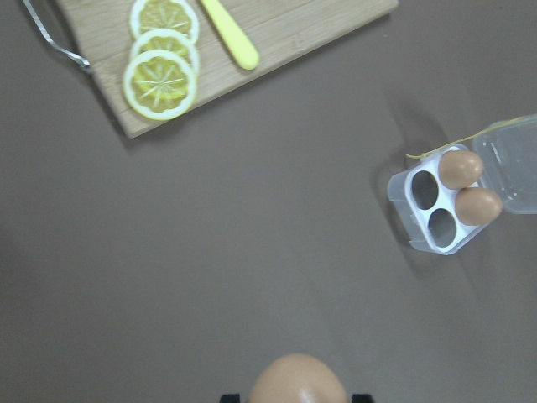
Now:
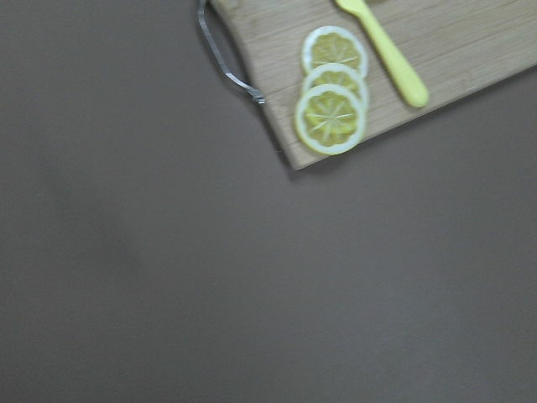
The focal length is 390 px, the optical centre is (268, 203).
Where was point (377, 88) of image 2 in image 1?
[209, 52]
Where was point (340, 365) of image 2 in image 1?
[196, 316]
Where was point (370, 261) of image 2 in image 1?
[219, 218]
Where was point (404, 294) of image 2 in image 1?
[254, 244]
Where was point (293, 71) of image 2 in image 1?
[122, 38]
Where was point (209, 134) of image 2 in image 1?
[37, 106]
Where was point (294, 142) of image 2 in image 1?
[125, 109]
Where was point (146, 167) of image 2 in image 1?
out of view
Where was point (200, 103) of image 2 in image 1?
[23, 74]
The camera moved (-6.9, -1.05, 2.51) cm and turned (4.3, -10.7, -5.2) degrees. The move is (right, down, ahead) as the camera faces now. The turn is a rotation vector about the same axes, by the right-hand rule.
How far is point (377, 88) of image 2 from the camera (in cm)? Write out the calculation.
In image 1: (209, 52)
Lens distortion: small
Without the rotation = (209, 52) rotated by (-4.3, 10.7, 5.2) degrees = (295, 84)
Shift in x = 295 - 377 = -82 px
Pixels from centre = 295 - 268 = 27 px
Depth = (focal length × move right - pixels from centre × move ahead) / shift = (390 × (-6.9) - 27 × 2.51) / (-82) = (-2691 - 67.77) / (-82) = -2758.77 / (-82) = 33.6 cm
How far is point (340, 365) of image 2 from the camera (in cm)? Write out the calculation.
In image 1: (196, 316)
Lens distortion: small
Without the rotation = (196, 316) rotated by (-4.3, 10.7, 5.2) degrees = (257, 342)
Shift in x = 257 - 340 = -83 px
Pixels from centre = 257 - 268 = -11 px
Depth = (focal length × move right - pixels from centre × move ahead) / shift = (390 × (-6.9) - (-11) × 2.51) / (-83) = (-2691 - (-27.61)) / (-83) = -2663.39 / (-83) = 32.1 cm
